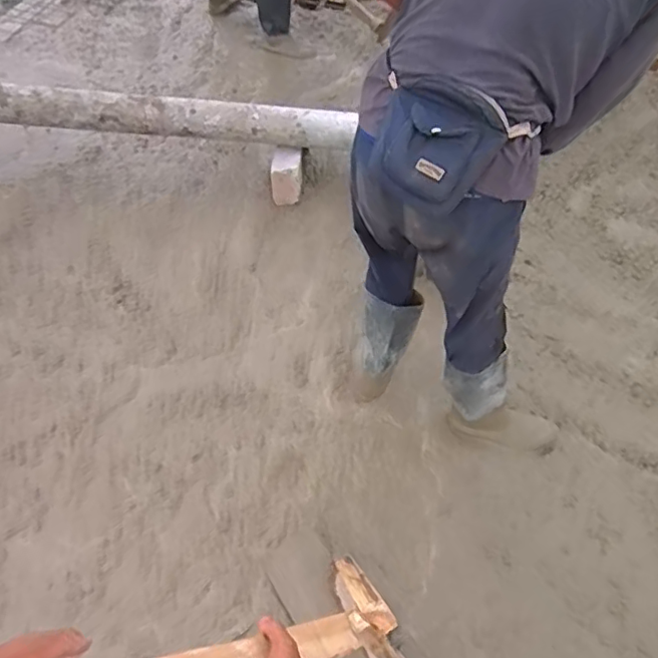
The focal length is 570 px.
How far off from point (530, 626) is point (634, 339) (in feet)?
3.31

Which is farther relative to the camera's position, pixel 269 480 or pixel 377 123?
pixel 269 480

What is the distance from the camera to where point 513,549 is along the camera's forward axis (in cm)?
147.8

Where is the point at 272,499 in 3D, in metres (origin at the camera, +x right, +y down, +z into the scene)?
(-0.154, 0.462, 1.560)

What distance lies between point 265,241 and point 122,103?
0.72 m

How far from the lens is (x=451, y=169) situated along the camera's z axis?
3.008ft

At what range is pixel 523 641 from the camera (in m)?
1.36

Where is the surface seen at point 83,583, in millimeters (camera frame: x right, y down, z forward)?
(-589, 611, 1380)

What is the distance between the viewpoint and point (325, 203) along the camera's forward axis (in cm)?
224.2

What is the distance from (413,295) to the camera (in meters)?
1.55

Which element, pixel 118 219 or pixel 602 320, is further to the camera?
pixel 118 219

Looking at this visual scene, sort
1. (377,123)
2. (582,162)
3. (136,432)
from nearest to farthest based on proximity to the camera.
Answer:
1. (377,123)
2. (136,432)
3. (582,162)

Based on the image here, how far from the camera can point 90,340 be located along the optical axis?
71.84 inches

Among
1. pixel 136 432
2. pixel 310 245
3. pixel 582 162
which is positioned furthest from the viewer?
pixel 582 162

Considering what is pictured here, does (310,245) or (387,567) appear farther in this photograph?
(310,245)

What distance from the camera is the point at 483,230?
3.395ft

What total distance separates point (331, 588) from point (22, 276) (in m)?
1.48

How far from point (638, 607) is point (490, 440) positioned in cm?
51.8

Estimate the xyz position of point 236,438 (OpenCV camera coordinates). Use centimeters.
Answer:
(-26.8, 31.7, 165.7)

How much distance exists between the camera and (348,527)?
1.52 meters

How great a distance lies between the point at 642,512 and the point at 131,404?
4.753 ft

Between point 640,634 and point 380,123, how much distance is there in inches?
51.61

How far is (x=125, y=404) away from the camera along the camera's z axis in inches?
66.85
